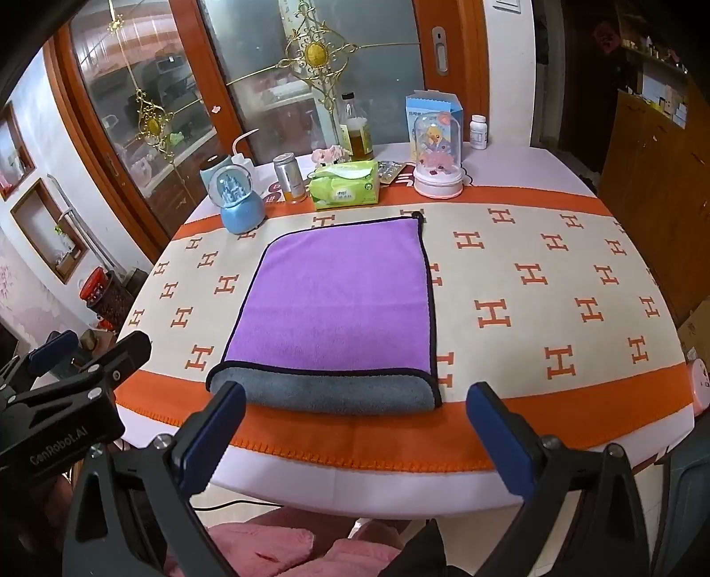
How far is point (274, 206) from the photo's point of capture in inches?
23.19

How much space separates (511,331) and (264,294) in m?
0.369

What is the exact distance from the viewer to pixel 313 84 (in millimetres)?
599

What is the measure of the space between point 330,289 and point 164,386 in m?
0.321

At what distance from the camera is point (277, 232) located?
1.713 feet

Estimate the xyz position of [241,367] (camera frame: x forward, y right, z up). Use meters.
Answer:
(0.330, -0.152, -0.082)

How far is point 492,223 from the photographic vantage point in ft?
1.431

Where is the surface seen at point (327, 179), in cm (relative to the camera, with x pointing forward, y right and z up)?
(49.3, -5.7, 24.6)

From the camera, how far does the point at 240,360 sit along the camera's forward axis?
351 millimetres

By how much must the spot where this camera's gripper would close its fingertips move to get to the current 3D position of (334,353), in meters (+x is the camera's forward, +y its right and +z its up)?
(0.206, -0.028, -0.025)

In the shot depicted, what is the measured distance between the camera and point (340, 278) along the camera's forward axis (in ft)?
1.340

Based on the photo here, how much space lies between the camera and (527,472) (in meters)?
0.058

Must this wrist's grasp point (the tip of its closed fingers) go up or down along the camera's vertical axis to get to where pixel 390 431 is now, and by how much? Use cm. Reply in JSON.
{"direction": "down", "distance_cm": 10.1}

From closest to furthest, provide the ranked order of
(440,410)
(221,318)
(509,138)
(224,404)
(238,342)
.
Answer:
(224,404)
(440,410)
(238,342)
(221,318)
(509,138)

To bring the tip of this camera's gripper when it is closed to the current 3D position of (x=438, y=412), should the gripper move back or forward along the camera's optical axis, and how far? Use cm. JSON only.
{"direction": "forward", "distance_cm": 14.5}

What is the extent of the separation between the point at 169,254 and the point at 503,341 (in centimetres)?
75.3

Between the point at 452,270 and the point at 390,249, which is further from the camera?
the point at 390,249

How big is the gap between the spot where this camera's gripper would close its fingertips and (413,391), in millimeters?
168

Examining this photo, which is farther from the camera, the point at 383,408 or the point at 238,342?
the point at 238,342

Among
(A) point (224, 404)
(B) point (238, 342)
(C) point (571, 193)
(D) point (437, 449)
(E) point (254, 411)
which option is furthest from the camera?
(C) point (571, 193)

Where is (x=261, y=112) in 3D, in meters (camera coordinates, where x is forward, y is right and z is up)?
(0.682, -0.309, 0.628)

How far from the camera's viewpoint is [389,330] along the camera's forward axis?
0.342 metres

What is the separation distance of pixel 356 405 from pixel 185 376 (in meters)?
0.278

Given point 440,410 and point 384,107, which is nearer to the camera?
point 440,410

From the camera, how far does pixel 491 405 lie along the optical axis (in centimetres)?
8.9

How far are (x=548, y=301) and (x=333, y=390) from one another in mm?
323

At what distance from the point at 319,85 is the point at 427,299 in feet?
2.358
